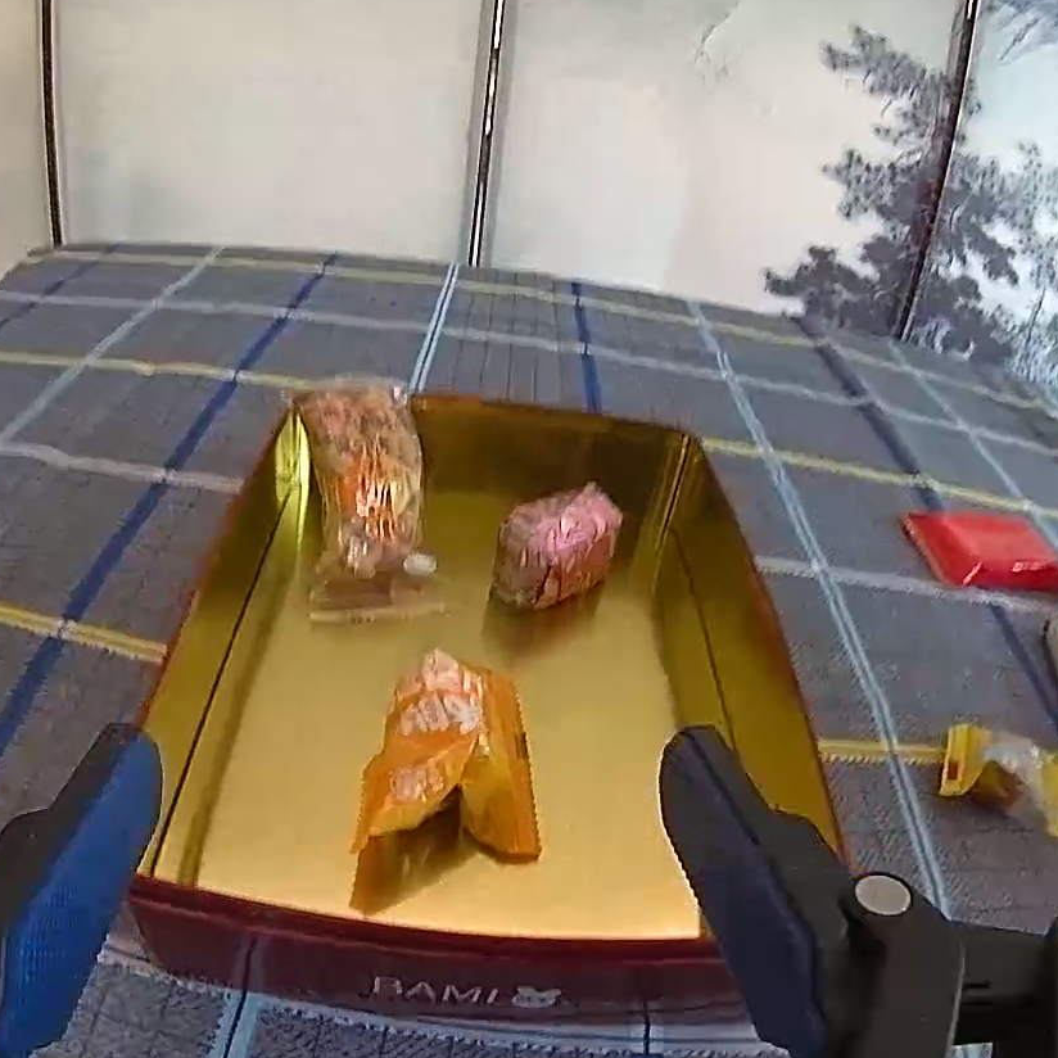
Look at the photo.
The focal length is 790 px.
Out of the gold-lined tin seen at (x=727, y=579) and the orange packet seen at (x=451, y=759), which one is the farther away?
gold-lined tin

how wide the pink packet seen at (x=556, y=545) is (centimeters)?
5.3

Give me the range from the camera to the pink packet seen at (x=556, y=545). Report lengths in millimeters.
289

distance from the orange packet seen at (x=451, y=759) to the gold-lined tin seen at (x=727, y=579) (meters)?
0.136

